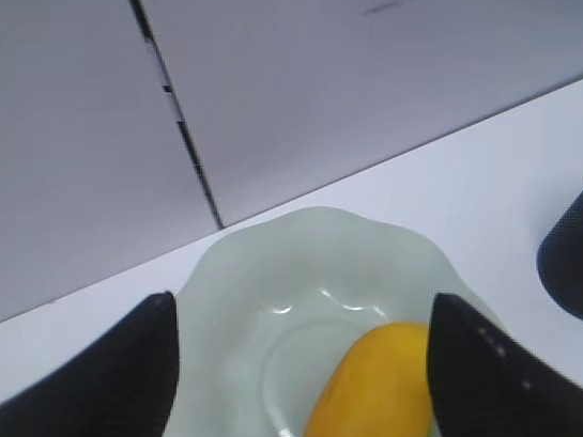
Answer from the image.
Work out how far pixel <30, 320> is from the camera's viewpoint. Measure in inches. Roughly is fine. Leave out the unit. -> 16
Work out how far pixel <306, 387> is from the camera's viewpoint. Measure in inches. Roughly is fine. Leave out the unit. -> 15
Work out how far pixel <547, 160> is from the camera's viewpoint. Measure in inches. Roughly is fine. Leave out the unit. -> 17
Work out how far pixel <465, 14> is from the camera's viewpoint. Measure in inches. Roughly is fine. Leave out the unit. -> 14
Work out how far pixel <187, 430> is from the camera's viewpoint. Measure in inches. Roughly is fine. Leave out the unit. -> 13
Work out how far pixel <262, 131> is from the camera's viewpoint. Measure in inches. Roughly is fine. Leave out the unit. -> 14
